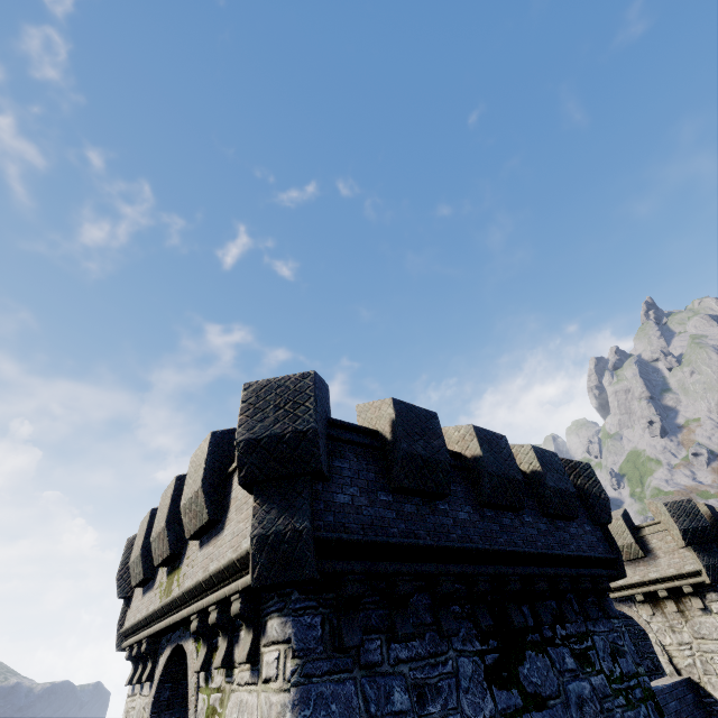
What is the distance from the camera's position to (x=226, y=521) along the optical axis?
21.6 ft

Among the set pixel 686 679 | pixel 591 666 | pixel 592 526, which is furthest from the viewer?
pixel 686 679

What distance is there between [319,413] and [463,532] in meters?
3.87

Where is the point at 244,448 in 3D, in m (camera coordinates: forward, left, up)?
(5.73, 1.84, -1.42)

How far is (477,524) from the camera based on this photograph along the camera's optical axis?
7465 millimetres

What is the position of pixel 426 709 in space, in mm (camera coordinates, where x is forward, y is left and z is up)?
(5219, -987, -5096)

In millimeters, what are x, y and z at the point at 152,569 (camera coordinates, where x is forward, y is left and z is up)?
(9781, 5640, -5731)

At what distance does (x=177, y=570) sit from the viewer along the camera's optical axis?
26.6 ft

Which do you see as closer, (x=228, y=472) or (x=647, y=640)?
(x=228, y=472)

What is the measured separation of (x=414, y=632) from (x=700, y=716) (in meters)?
17.4

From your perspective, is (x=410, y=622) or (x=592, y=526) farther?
(x=592, y=526)

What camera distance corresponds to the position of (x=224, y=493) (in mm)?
7086

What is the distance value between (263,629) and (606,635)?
8553 millimetres

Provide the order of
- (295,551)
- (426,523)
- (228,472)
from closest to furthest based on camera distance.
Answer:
(295,551) → (426,523) → (228,472)

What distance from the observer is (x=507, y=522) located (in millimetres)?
8117

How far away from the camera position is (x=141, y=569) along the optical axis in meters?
9.68

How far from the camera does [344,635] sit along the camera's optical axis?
4.98m

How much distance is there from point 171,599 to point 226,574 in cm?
298

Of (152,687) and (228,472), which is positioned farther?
(152,687)

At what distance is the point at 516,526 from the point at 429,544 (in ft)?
10.2

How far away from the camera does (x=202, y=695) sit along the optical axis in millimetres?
6207

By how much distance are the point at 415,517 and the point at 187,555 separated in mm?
5130

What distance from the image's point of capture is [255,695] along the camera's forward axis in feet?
16.1
